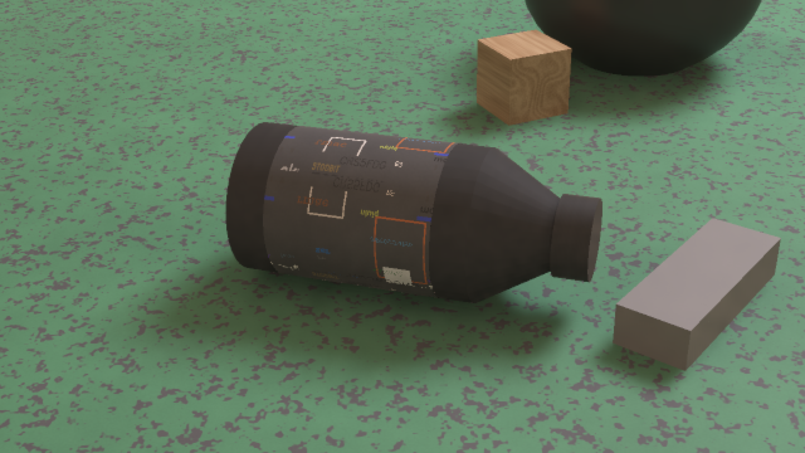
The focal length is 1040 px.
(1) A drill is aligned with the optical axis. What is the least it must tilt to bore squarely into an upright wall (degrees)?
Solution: 28°.
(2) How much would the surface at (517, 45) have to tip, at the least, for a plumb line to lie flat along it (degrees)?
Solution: 90°.
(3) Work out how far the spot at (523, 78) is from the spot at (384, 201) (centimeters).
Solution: 18.9 centimetres.
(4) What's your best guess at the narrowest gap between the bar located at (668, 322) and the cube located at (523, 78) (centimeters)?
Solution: 15.0 centimetres.
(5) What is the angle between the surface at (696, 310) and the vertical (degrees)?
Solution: 90°.
